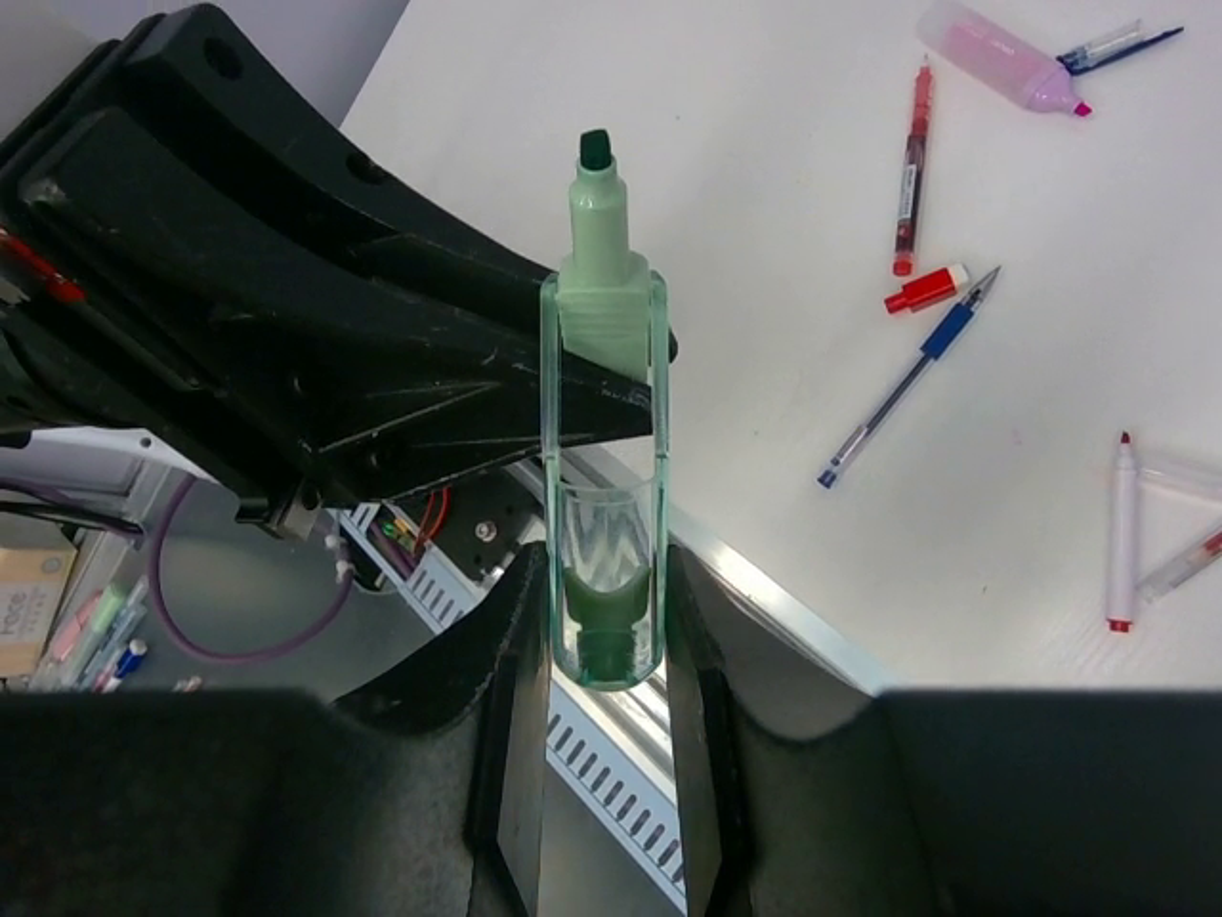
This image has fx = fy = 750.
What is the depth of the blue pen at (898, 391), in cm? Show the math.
True size ≈ 13.9 cm
Opposite edges: (823, 486), (999, 265)
Size in the image = sqrt((999 - 823)^2 + (486 - 265)^2) = 283 px
Depth = focal length * true size / size in the image = 750 * 13.9 / 283 = 36.8 cm
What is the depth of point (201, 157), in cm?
15.2
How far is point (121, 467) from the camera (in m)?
0.698
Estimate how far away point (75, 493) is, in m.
0.676
